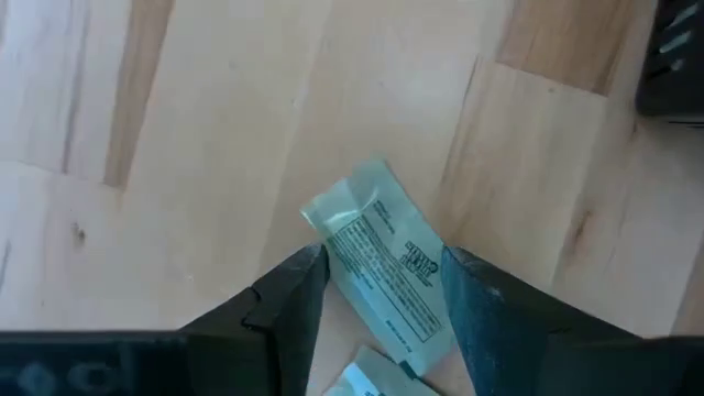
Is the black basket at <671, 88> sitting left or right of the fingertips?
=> right
